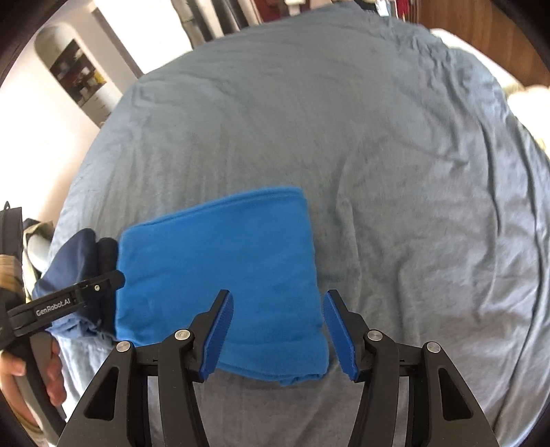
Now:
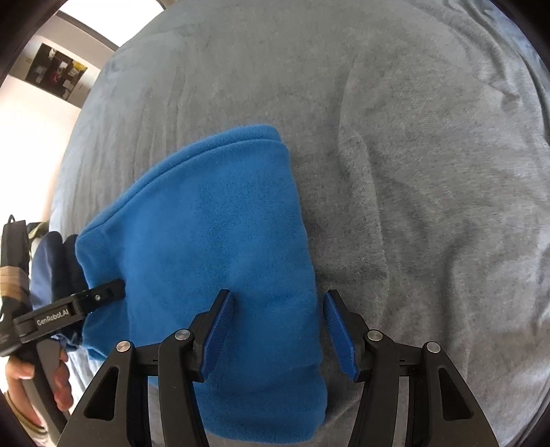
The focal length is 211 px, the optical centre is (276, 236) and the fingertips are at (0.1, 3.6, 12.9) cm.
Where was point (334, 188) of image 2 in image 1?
[332, 229]
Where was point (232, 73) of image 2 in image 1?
[270, 143]
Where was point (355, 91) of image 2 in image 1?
[348, 173]
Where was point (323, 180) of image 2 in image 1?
[325, 224]
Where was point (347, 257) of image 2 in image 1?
[338, 265]
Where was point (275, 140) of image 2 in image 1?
[301, 196]
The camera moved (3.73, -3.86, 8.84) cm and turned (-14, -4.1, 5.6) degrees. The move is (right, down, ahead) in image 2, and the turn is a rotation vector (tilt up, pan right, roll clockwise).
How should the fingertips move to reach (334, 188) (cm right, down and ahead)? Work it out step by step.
Match in image 1: (332, 229)
Lens distortion: too large to triangulate
Depth ≈ 11.9 cm
Right of the camera ≈ 3.5 cm
Down from the camera ≈ -2.8 cm
Offset = (right, down, depth) − fingertips = (3.5, -2.8, 11.9) − (0.1, 3.6, 12.9) = (3.4, -6.4, -1.0) cm
Between the fingers? no
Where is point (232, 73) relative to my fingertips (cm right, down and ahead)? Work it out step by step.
Match in image 1: (270, 143)
Lens distortion: too large to triangulate
Depth ≈ 16.2 cm
Right of the camera ≈ -4.4 cm
Down from the camera ≈ -16.5 cm
Offset = (right, down, depth) − fingertips = (-4.4, -16.5, 16.2) − (0.1, 3.6, 12.9) = (-4.5, -20.1, 3.3) cm
Between the fingers? no
